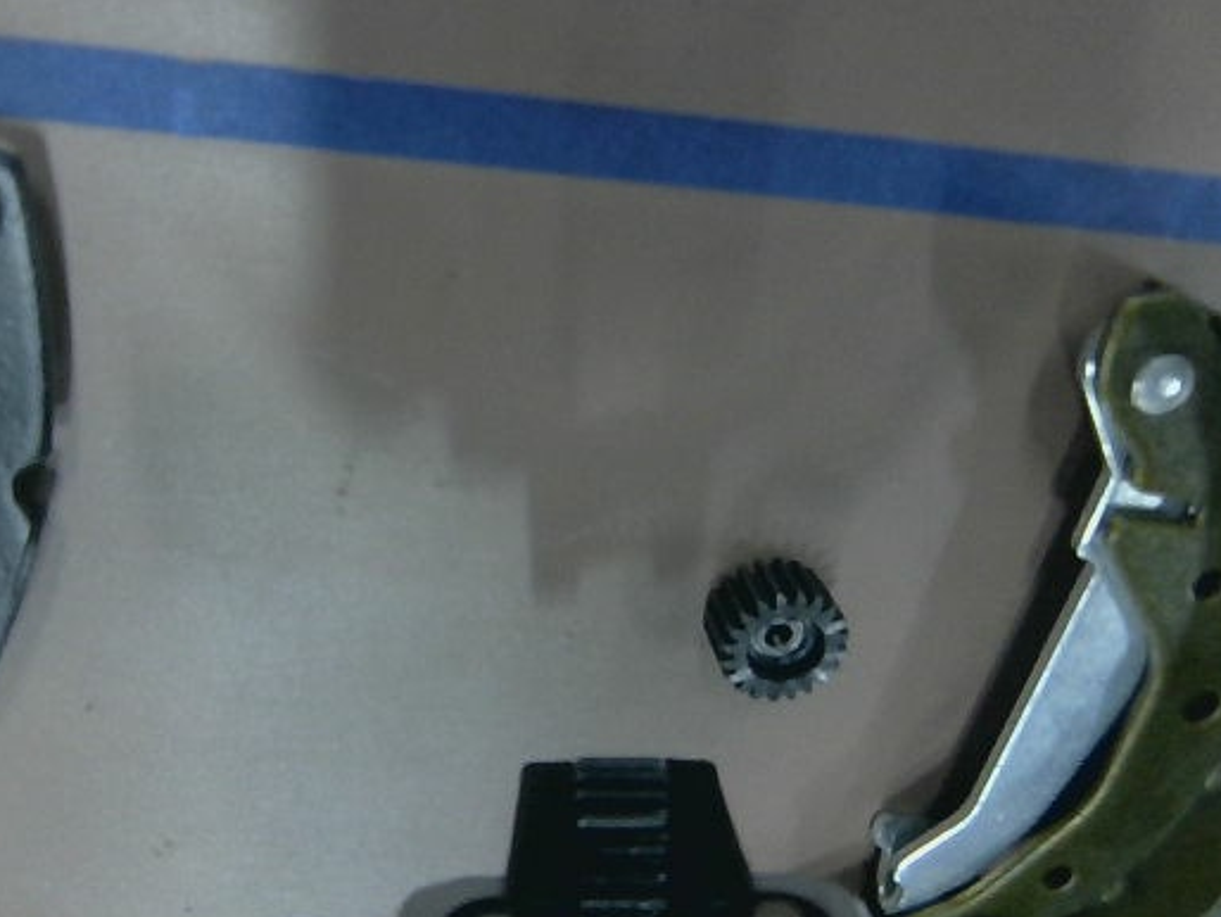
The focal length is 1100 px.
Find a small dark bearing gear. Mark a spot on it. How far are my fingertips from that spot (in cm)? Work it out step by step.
Where the fingertips would meet: at (612, 829), depth ≈ 16.0 cm
Small dark bearing gear: at (775, 625), depth ≈ 17.8 cm
Forward = object depth − fingertip depth = 17.8 − 16.0 = 1.8 cm
Right of the fingertips ≈ 2.8 cm
Down from the fingertips ≈ -2.7 cm
Distance = √(forward² + right² + down²) = √(1.8² + 2.8² + (-2.7)²) = 4.3 cm
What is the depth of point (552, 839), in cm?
13.2
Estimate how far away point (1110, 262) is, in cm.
16.4
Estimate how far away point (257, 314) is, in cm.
15.1
